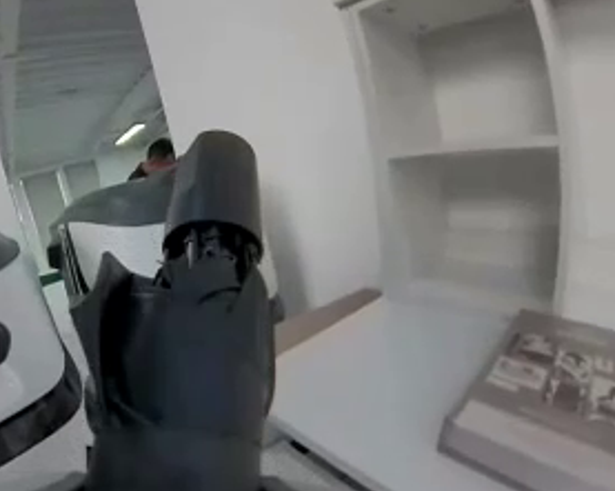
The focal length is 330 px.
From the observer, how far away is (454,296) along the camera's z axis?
64.4 centimetres

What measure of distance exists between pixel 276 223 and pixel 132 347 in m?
1.115

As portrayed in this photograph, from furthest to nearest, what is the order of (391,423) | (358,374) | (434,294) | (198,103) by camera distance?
(198,103), (434,294), (358,374), (391,423)

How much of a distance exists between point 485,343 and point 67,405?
0.780 m

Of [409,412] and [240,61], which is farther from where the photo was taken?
[240,61]

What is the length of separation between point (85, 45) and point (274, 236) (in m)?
2.736

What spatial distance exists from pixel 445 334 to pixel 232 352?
1.581 ft

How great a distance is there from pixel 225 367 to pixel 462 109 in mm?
809

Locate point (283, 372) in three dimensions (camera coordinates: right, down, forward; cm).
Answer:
(-2.6, 16.9, 44.0)

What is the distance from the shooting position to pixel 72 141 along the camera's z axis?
3101mm

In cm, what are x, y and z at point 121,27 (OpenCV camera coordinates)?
(-140.0, -196.0, 240.9)

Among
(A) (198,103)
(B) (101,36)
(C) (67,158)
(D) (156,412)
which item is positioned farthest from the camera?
(C) (67,158)

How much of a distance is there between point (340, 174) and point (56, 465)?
97.5 centimetres

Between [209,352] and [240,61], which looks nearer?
[209,352]

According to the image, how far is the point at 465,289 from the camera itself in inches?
26.38

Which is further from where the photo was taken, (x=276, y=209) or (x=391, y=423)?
(x=276, y=209)

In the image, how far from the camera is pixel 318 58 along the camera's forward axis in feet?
3.014

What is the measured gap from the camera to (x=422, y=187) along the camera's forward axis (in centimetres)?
71.7

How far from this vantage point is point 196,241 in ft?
0.369

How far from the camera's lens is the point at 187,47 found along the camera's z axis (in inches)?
49.77

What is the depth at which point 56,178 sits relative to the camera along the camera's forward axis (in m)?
2.999

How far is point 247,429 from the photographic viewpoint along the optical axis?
9.0 centimetres

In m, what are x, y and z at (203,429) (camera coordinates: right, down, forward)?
(-0.026, 0.051, 0.081)
